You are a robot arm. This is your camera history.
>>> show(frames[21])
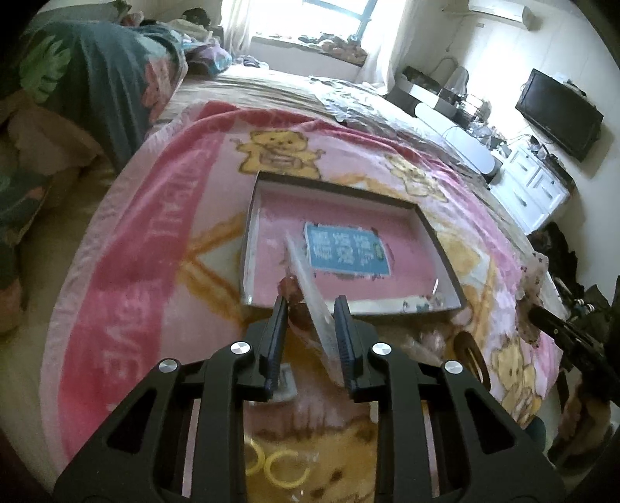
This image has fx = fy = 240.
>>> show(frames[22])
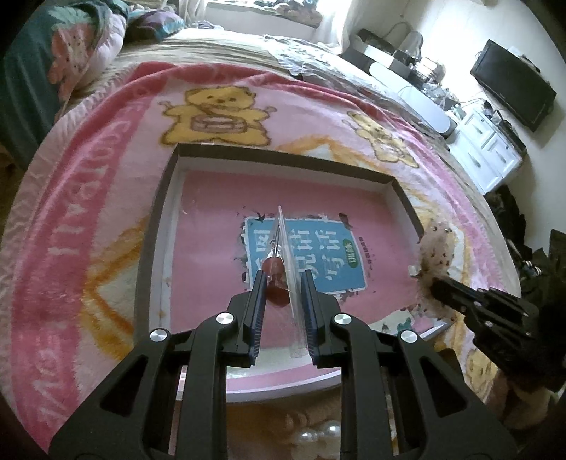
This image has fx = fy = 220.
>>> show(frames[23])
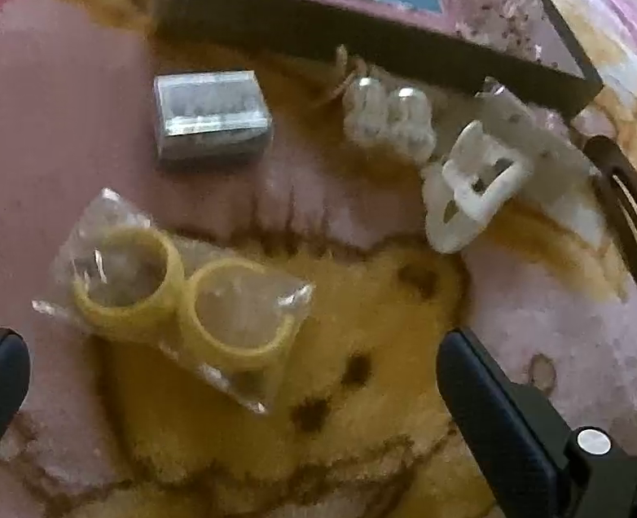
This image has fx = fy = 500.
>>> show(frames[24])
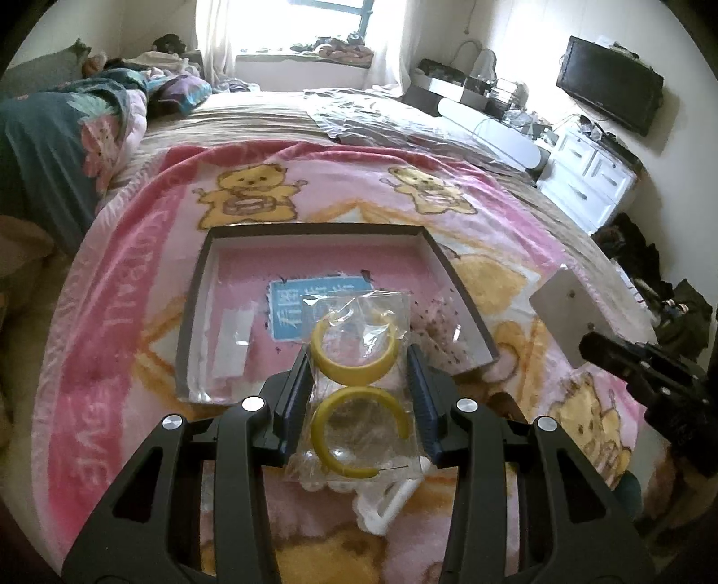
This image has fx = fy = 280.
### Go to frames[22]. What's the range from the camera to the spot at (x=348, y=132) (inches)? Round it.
16 inches

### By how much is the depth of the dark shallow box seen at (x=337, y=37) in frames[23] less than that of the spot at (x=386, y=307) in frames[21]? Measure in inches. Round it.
2 inches

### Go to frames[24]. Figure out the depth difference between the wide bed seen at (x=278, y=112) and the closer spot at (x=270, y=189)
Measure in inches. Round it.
16 inches

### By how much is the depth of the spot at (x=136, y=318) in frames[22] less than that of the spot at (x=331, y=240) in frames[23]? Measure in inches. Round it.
4 inches

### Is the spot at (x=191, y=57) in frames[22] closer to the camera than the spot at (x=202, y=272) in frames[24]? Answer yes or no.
no

